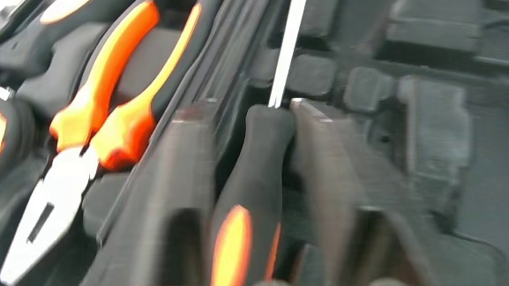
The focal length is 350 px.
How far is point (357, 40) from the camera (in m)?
0.160
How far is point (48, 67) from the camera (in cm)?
17.1
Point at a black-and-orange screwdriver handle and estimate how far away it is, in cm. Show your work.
Position in the image: (247, 215)
Opposite edges: (220, 196), (280, 204)
Apparent span = √((280 - 220)² + (204 - 196)²) = 61 px
Actual span ≈ 2.0 cm
Distance = focal length · actual span / apparent span = 350 · 2.0 / 61 = 11.5 cm
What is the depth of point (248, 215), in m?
0.108
